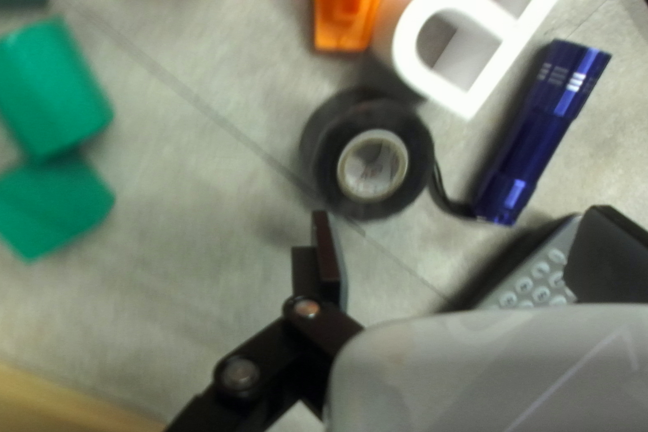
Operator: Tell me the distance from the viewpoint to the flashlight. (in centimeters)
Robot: 20.3
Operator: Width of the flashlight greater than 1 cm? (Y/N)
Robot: Y.
